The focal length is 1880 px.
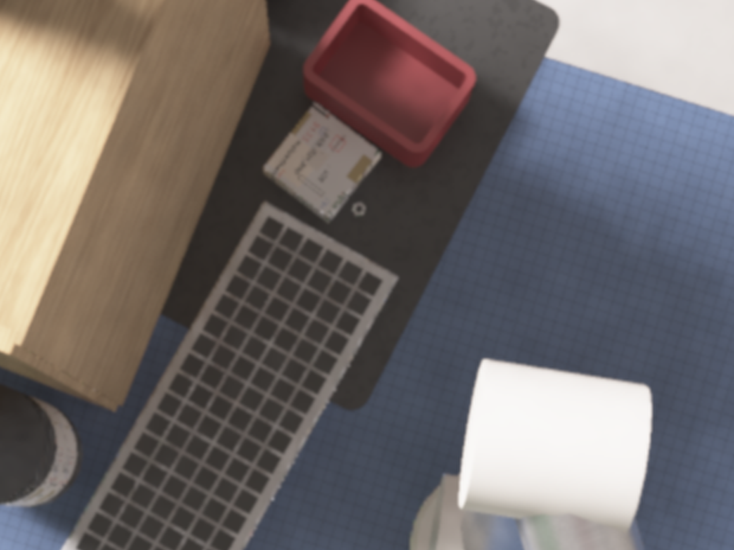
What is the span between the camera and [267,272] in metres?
1.577

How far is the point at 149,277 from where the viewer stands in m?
1.445

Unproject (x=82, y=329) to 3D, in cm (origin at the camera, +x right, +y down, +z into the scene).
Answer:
(-18.6, 3.6, 123.0)

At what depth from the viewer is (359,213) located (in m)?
1.598

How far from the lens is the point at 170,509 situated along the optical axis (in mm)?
1549

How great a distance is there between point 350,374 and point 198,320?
13.6cm

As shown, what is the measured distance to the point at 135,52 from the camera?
3.510ft

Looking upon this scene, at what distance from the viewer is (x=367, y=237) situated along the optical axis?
63.00 inches

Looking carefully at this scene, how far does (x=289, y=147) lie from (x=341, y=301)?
0.136 metres

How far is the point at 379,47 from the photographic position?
5.312ft

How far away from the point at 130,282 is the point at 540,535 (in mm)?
366

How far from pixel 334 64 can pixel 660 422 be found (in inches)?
16.17

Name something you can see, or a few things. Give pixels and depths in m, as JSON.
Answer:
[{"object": "keyboard", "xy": [199, 467], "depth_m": 1.557}, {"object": "bin", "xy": [388, 80], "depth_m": 1.616}]

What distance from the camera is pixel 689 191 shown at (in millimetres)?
1614

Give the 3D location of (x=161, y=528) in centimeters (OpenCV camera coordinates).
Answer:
(-16.9, 20.9, 154.7)
